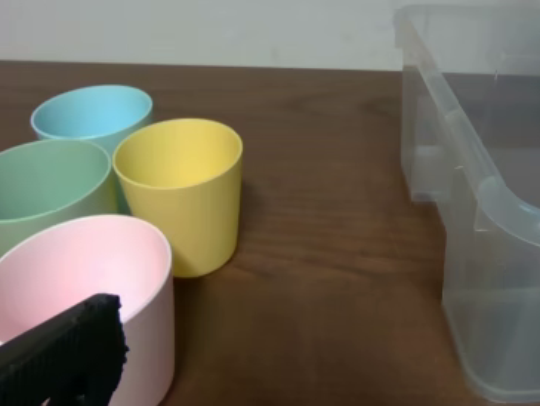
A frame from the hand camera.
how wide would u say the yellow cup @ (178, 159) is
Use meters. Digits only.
0.064
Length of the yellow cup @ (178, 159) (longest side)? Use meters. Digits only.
0.102
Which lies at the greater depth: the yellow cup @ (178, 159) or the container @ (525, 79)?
container
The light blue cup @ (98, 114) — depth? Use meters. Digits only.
0.359
